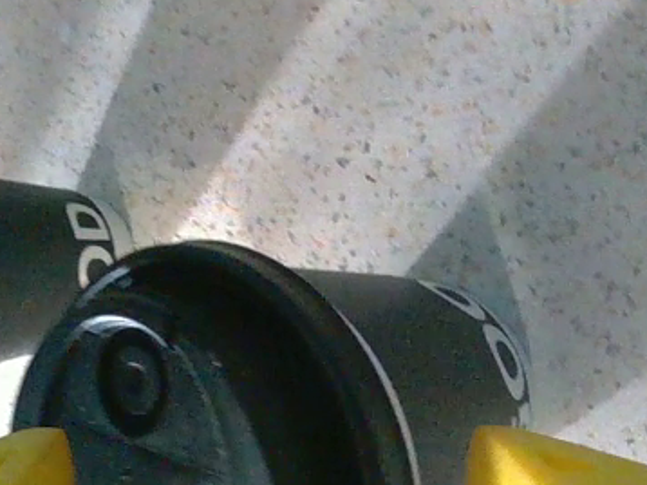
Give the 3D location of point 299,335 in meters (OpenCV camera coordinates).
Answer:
(-0.004, 0.015, 0.113)

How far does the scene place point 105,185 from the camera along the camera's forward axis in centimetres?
30.6

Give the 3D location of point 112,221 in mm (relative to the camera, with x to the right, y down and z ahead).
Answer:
(-89, -9, 292)

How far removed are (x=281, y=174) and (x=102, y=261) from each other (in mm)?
83

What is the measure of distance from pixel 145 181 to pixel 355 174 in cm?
10.2

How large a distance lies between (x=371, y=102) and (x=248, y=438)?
0.15 m

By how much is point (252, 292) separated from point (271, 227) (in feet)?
0.45

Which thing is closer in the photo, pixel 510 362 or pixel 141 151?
pixel 510 362

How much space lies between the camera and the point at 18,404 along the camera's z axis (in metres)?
0.14

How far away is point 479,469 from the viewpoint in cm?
9.3

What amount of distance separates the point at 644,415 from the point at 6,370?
294 mm

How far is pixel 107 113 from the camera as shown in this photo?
304 millimetres

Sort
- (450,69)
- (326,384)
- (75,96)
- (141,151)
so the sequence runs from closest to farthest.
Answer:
(326,384) < (450,69) < (141,151) < (75,96)

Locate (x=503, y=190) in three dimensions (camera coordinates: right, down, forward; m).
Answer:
(0.051, -0.015, 0.207)

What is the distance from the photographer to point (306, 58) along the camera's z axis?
0.24m

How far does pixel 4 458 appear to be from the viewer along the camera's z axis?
79mm

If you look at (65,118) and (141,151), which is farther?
(65,118)

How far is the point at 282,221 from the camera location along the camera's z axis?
0.25m

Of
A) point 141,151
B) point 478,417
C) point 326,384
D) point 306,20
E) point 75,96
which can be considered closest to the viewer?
point 326,384

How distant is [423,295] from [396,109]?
0.238 ft

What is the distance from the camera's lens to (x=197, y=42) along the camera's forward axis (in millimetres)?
273

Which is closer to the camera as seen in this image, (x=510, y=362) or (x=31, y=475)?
(x=31, y=475)

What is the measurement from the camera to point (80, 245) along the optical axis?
0.876 ft
